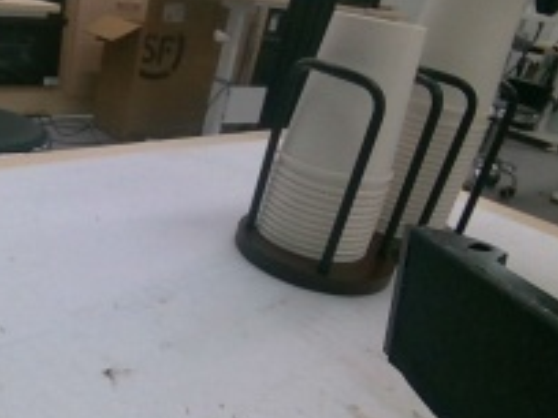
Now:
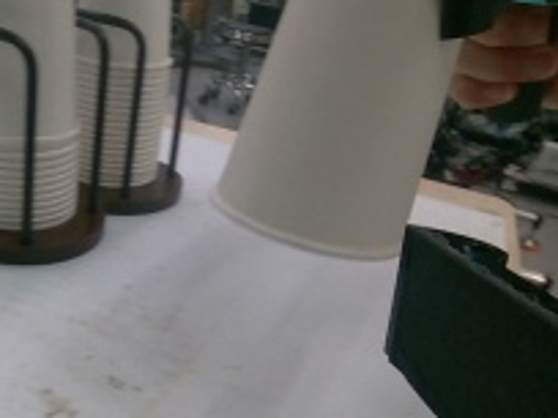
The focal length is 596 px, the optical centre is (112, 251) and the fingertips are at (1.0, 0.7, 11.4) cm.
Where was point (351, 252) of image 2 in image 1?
out of view
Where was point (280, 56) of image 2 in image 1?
out of view
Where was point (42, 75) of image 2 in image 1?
[383, 119]
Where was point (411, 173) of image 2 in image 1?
out of view
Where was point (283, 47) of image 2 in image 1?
out of view
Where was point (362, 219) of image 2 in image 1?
out of view
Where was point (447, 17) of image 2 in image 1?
out of view
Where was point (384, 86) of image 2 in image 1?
out of view
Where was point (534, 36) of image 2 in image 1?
out of view
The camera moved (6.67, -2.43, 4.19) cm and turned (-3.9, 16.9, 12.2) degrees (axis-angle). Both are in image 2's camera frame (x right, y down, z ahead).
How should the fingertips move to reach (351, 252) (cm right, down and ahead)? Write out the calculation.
Match in image 1: out of view, so can't triangulate
Depth: about 19.5 cm
Right of the camera = (x - centre x) * depth / focal length = (351 - 112) * 19.5 / 596 = 7.8 cm
Down from the camera = (y - centre y) * depth / focal length = (252 - 251) * 19.5 / 596 = 0.0 cm
Offset = (right, down, depth) - fingertips = (7.8, 0.0, 19.5) - (1.0, 0.7, 11.4) = (6.8, -0.7, 8.1) cm
Between the fingers? no
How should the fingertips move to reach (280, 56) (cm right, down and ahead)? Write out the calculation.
Match in image 1: out of view, so can't triangulate
Depth: about 19.6 cm
Right of the camera = (x - centre x) * depth / focal length = (280 - 112) * 19.6 / 596 = 5.5 cm
Down from the camera = (y - centre y) * depth / focal length = (56 - 251) * 19.6 / 596 = -6.4 cm
Offset = (right, down, depth) - fingertips = (5.5, -6.4, 19.6) - (1.0, 0.7, 11.4) = (4.5, -7.1, 8.2) cm
Between the fingers? no
